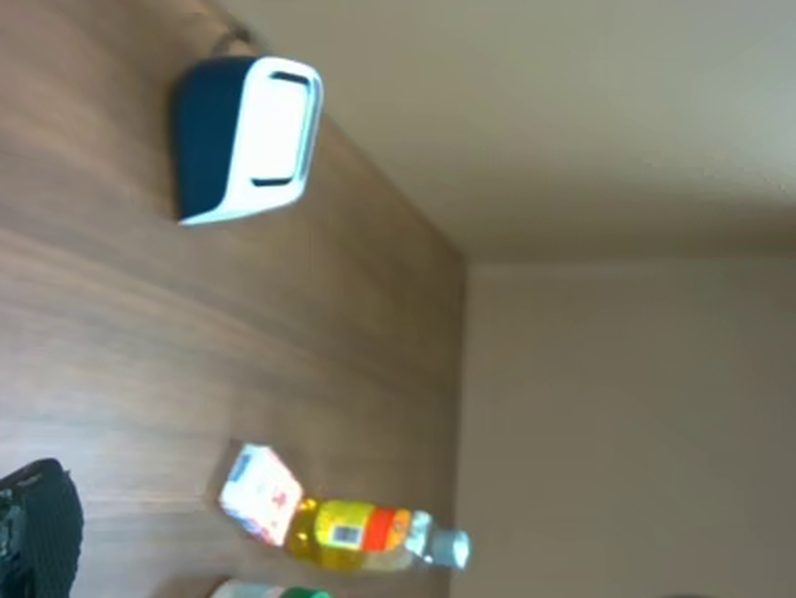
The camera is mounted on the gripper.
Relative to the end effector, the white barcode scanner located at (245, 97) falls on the left.
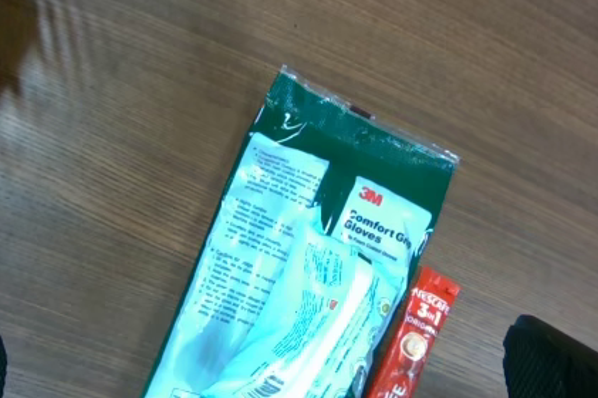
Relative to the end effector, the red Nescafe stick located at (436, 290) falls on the right.
